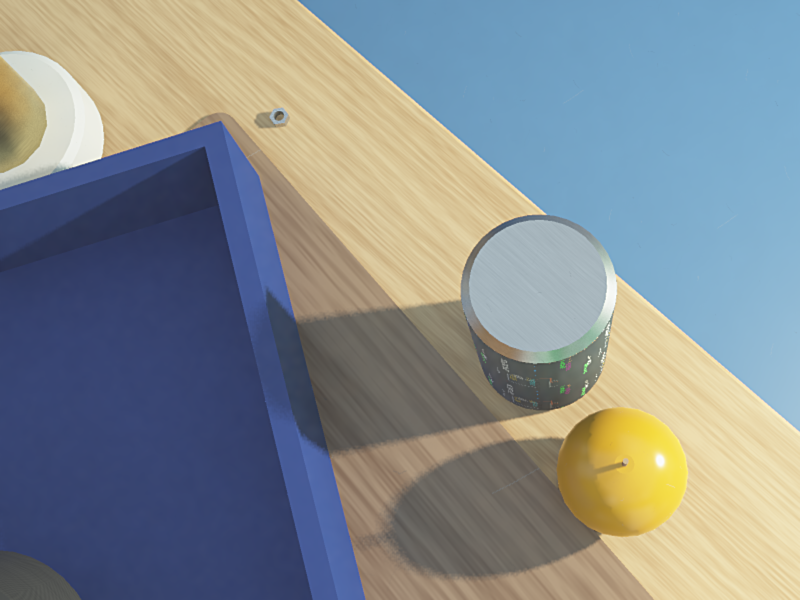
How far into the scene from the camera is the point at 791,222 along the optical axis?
1.239 meters

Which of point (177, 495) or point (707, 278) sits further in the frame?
point (707, 278)

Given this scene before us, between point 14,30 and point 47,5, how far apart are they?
25 millimetres

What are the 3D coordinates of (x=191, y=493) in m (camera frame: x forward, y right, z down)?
(0.592, -0.109, 0.101)

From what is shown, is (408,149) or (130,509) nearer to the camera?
(130,509)

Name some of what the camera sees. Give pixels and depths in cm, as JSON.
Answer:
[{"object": "nut", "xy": [283, 120], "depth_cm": 64.3}]

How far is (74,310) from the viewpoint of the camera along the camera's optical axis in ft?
2.064

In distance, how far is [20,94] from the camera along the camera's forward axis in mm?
600

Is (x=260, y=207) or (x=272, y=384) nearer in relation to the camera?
(x=272, y=384)

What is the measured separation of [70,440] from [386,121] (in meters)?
0.247

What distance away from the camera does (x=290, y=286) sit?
619mm

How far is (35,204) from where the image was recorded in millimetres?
575

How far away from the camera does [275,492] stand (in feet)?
1.923

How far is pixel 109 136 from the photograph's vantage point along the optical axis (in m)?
0.662

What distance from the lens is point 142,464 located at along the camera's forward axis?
60.0cm

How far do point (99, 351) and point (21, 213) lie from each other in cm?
8.8

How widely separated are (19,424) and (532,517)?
281mm

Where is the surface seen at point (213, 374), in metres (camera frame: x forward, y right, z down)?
(0.608, -0.100, 0.040)
